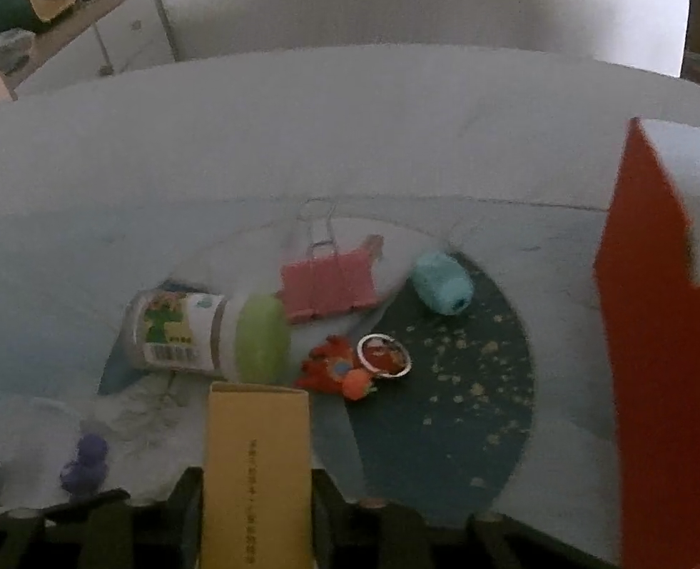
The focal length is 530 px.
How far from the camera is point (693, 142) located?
0.213 meters

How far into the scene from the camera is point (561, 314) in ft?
0.864

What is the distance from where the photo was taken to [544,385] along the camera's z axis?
9.26 inches

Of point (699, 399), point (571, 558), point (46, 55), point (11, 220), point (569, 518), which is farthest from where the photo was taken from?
point (46, 55)

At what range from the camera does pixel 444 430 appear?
0.224 meters

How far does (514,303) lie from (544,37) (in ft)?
3.211

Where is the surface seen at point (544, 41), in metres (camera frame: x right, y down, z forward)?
(0.433, -0.528, 1.014)

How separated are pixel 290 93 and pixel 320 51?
94mm

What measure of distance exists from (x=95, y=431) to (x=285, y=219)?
17.2 centimetres

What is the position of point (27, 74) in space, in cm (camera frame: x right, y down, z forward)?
(-45.2, -33.0, 63.6)

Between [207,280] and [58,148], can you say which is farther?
[58,148]

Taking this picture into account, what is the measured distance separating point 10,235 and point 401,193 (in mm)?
308

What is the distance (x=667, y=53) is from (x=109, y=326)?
1239 millimetres

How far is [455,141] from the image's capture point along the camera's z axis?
1.241ft

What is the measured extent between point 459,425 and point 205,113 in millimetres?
359

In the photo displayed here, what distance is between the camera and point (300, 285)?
0.899 feet

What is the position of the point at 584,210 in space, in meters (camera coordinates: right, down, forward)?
(0.152, -0.050, 0.318)

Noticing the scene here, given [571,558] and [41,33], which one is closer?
[571,558]

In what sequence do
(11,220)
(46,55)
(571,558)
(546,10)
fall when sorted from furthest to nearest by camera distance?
(546,10) → (46,55) → (11,220) → (571,558)

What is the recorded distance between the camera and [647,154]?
20.1cm

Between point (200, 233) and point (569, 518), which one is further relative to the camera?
point (200, 233)

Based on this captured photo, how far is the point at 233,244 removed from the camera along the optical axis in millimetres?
323

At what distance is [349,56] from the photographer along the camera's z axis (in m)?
0.500
